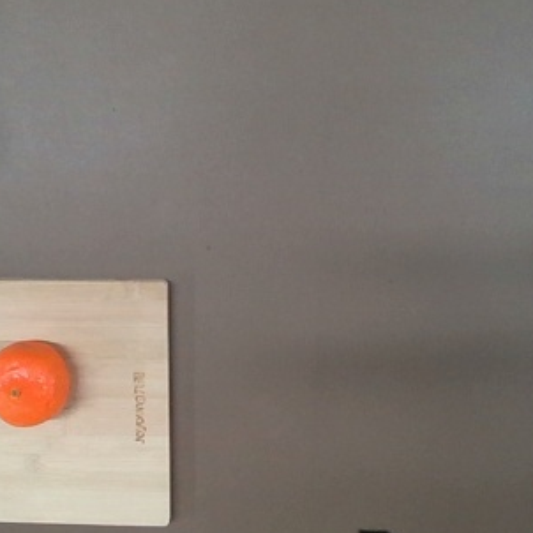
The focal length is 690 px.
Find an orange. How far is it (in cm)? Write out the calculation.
Location: (25, 382)
Endpoints: (26, 341), (26, 426)
Size in the image = 426 − 341 = 85 px
True size ≈ 7.3 cm
Depth = focal length × true size / size in the image = 690 × 7.3 / 85 = 59.3 cm
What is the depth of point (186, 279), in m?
0.63
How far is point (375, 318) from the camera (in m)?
0.63
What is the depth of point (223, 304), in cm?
63.0
